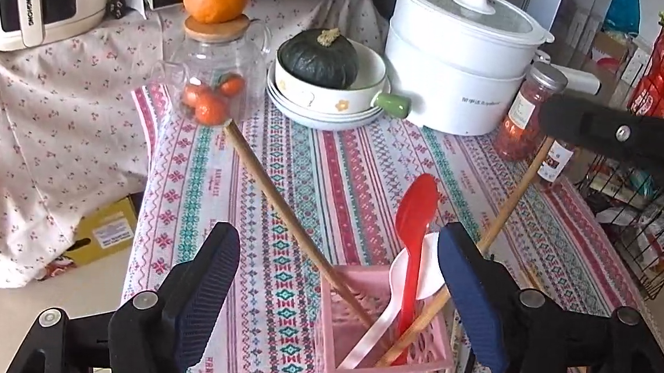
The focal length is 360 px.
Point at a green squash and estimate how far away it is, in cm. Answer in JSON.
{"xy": [320, 57], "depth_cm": 44.3}
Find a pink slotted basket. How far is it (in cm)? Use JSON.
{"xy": [369, 280], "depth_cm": 23.0}
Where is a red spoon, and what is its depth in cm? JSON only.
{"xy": [417, 206], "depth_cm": 19.7}
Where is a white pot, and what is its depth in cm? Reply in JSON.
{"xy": [449, 99], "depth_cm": 47.4}
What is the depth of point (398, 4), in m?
0.49
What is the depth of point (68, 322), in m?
0.06
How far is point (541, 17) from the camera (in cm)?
63.3
